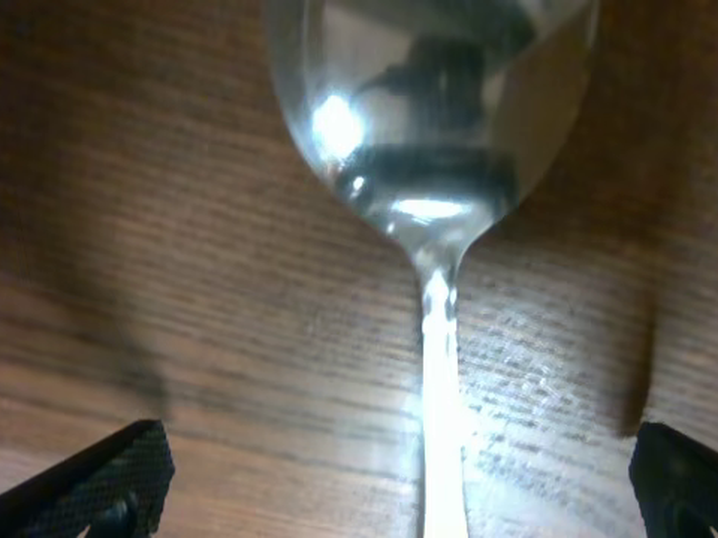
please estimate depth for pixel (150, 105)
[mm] 79 mm
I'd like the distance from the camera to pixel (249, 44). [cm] 7.4 cm
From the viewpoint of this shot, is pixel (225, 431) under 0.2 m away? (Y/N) Y
